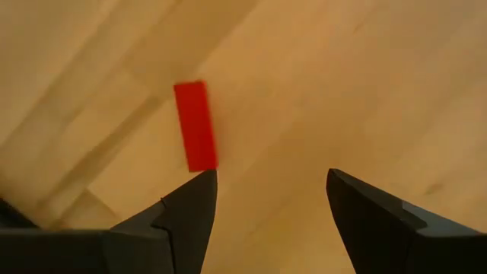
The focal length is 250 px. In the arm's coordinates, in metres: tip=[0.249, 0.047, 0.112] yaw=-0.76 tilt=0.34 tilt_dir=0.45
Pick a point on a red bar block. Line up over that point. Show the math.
Red bar block: at (195, 125)
Spot straight below the gripper: (240, 155)
Offset right in the image ≈ -0.041 m
Offset up in the image ≈ 0.027 m
Image right, in the arm's axes = (cos(yaw), sin(yaw)) = (cos(-0.76), sin(-0.76)) = (0.725, -0.689)
Image up, in the arm's axes = (-sin(yaw), cos(yaw)) = (0.689, 0.725)
Move = offset right × image right + offset up × image up = -0.041 × (0.725, -0.689) + 0.027 × (0.689, 0.725) = (-0.011, 0.048) m
New position = tip + move = (0.249, 0.047) + (-0.011, 0.048) = (0.238, 0.095) m
Length of the move = √((-0.011)² + 0.048²) = 0.049 m
Lined up to begin with (within 0.02 m)? 0.049 ≥ 0.02, so no
